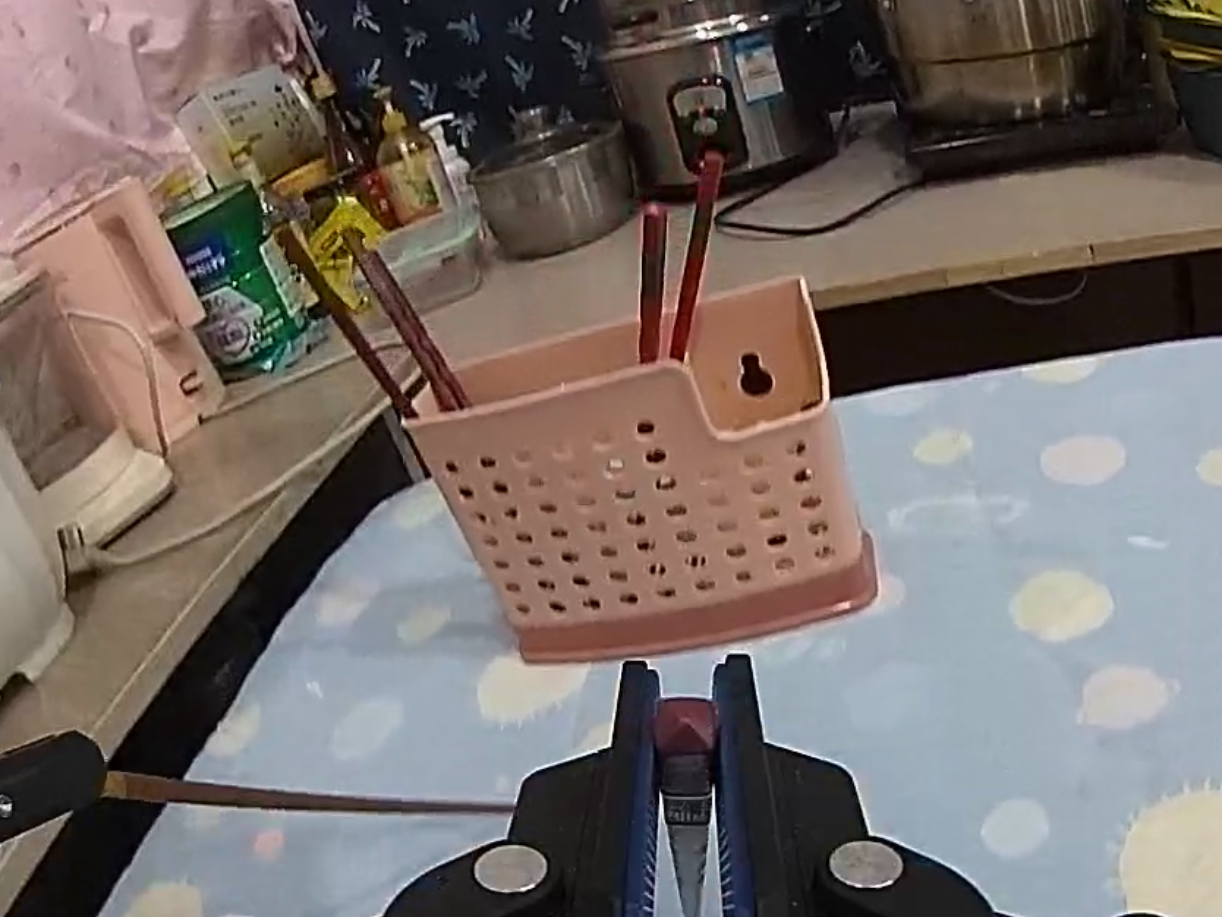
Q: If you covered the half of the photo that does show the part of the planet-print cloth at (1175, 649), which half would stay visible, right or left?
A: left
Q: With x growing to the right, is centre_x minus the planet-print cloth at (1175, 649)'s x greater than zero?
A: no
